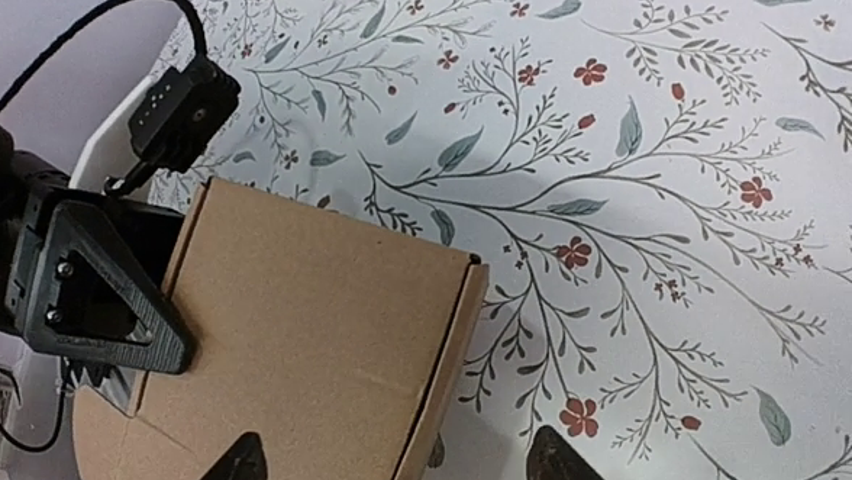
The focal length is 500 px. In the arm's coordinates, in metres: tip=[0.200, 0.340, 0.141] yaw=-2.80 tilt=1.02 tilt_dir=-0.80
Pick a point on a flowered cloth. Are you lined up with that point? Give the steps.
Flowered cloth: at (649, 73)
Spot straight below the gripper: (562, 428)
Offset right in the image ≈ 0.074 m
Offset up in the image ≈ 0.157 m
Image right, in the arm's axes = (cos(yaw), sin(yaw)) = (cos(-2.80), sin(-2.80)) = (-0.942, -0.335)
Image up, in the arm's axes = (-sin(yaw), cos(yaw)) = (0.335, -0.942)
Move = offset right × image right + offset up × image up = 0.074 × (-0.942, -0.335) + 0.157 × (0.335, -0.942) = (-0.017, -0.173) m
New position = tip + move = (0.200, 0.340) + (-0.017, -0.173) = (0.183, 0.167) m
Length of the move = √((-0.017)² + (-0.173)²) = 0.174 m
Lined up (within 0.02 m)? 0.174 ≥ 0.02, so no
